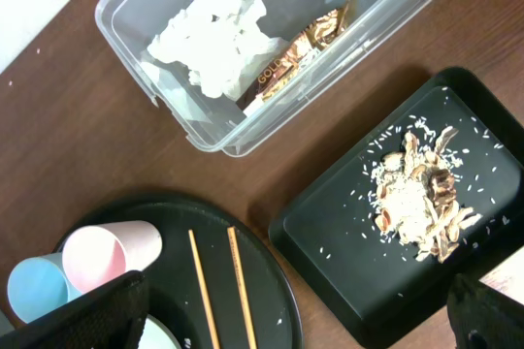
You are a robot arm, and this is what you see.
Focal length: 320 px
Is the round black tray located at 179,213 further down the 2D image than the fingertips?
No.
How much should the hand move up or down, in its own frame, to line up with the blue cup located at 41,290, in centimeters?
The gripper's vertical error to the blue cup located at 41,290, expressed in its own frame, is 20.9 cm down.
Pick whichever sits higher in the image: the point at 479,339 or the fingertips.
In the image, the fingertips appear higher than the point at 479,339.
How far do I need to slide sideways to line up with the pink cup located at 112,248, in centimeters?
20.8 cm to the left, approximately.
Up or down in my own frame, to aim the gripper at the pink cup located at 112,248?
In the gripper frame, pointing straight at the pink cup located at 112,248 requires the gripper to move down.
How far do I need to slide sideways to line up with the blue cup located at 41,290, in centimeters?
30.5 cm to the left, approximately.
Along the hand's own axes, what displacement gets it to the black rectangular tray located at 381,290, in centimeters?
It's 9.9 cm to the right, 20.7 cm down and 20.8 cm forward.
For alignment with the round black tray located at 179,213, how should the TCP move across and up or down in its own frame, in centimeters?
The alignment correction needed for the round black tray located at 179,213 in the gripper frame is 15.0 cm to the left and 14.1 cm down.
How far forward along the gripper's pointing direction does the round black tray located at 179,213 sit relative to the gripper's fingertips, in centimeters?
Estimated 26.9 cm.
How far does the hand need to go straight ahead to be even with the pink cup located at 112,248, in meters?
About 0.211 m, forward only.
